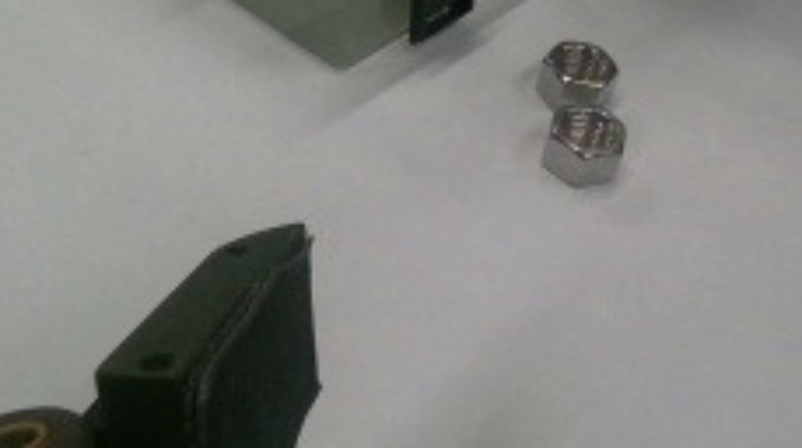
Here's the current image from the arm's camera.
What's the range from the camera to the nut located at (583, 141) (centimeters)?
20.5 centimeters
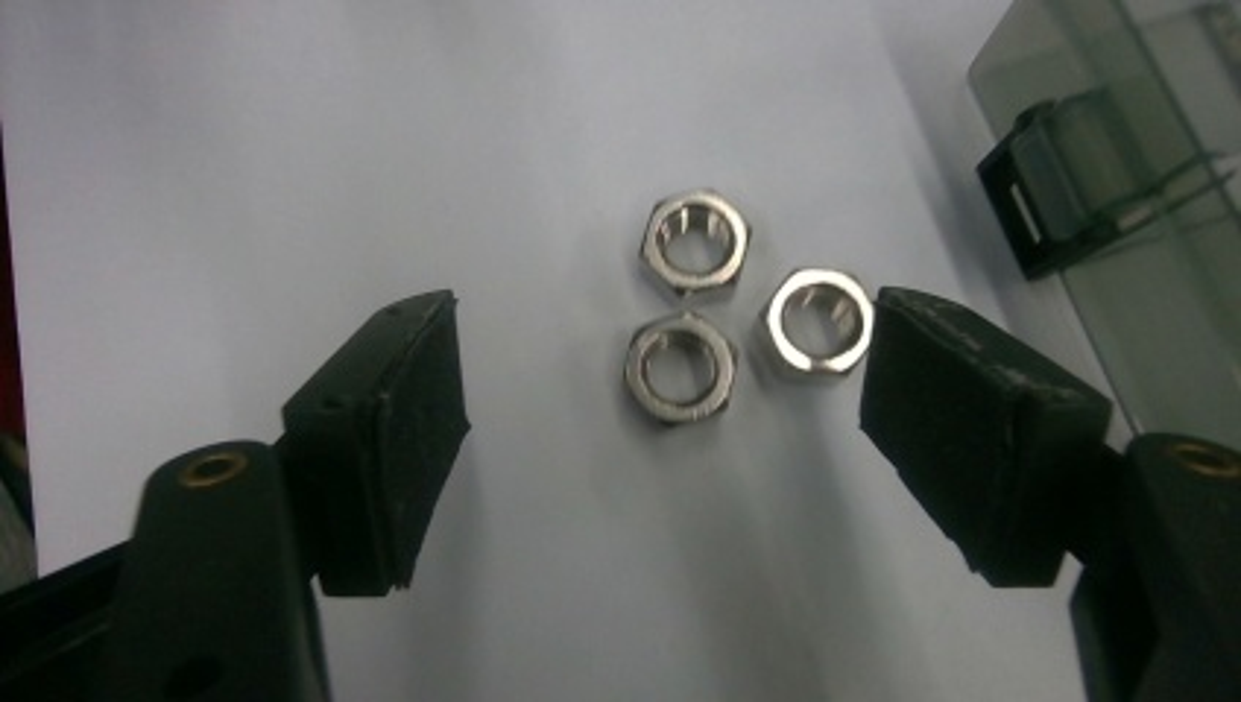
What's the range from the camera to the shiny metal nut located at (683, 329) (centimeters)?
12.8 centimeters
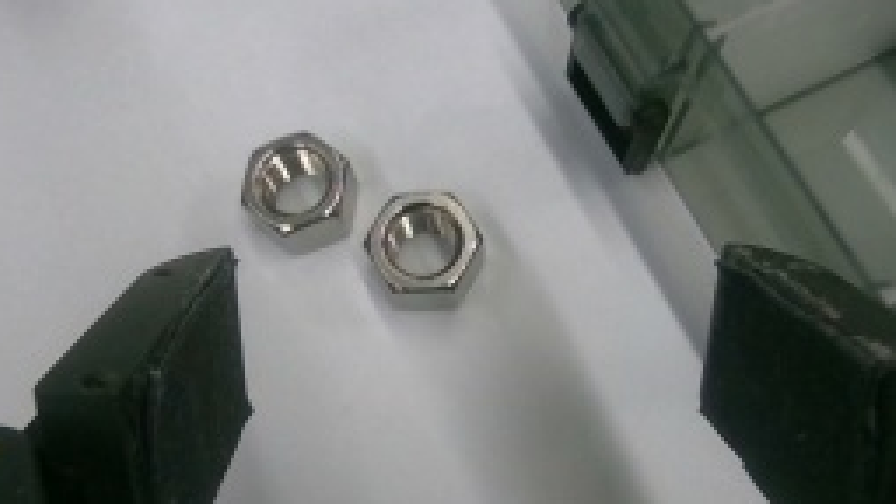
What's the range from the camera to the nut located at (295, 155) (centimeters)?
15.6 centimeters
